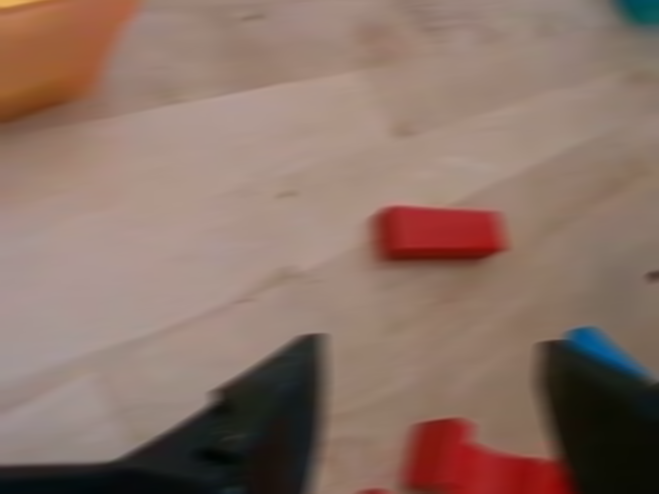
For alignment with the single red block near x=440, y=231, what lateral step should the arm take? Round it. right: 2 cm
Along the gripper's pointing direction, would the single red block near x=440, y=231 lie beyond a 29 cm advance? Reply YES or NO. NO
